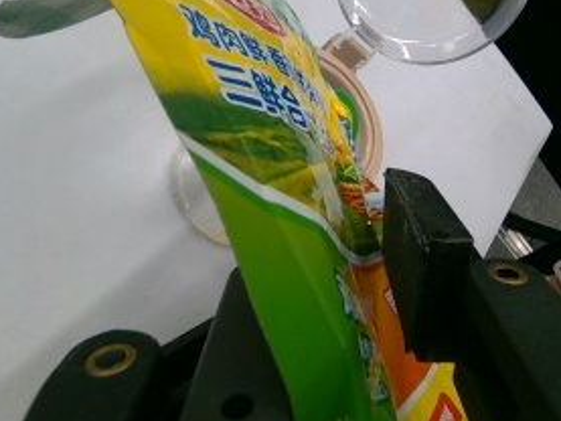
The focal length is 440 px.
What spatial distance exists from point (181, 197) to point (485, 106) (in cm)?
31.7

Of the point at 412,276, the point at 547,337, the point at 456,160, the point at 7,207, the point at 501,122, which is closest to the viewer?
the point at 547,337

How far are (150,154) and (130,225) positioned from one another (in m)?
0.042

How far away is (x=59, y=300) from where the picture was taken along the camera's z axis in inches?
8.43

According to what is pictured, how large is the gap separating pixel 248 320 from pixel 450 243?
0.122ft

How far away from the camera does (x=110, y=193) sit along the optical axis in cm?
23.7

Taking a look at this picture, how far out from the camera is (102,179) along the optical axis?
0.238 metres

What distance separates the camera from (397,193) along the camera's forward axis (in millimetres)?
95

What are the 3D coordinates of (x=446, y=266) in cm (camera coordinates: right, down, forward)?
(3.0, 1.0, 7.6)

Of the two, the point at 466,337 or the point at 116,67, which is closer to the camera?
the point at 466,337

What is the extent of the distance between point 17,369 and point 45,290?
0.035m

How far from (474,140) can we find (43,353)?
1.200ft

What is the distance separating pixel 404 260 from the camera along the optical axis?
87 mm

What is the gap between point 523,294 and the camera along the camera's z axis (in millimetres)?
67

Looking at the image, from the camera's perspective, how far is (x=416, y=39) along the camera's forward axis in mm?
197

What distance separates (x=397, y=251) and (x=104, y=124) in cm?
20.3

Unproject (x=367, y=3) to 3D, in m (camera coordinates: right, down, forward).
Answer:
(0.040, -0.094, 0.195)

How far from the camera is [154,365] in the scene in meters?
0.063

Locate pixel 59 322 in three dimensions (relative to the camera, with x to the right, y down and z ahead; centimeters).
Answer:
(-10.1, 5.2, 21.2)

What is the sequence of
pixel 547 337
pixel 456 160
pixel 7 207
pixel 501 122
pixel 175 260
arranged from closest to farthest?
pixel 547 337 < pixel 7 207 < pixel 175 260 < pixel 456 160 < pixel 501 122

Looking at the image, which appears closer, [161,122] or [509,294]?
[509,294]

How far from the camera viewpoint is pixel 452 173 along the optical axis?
36.8 centimetres

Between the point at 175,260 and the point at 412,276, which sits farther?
the point at 175,260
